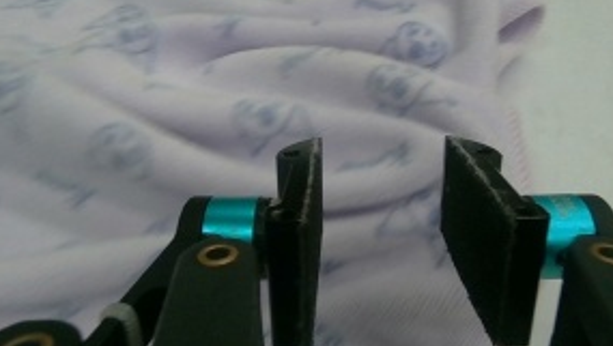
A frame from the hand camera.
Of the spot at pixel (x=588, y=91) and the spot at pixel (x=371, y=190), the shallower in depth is the spot at pixel (x=371, y=190).
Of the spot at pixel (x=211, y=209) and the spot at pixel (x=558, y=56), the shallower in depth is the spot at pixel (x=211, y=209).
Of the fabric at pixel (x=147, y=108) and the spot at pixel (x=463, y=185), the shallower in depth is the spot at pixel (x=463, y=185).
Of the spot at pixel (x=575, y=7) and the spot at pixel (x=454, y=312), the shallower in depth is the spot at pixel (x=454, y=312).
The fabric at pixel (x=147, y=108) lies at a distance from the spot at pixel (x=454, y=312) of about 13.1 centimeters.
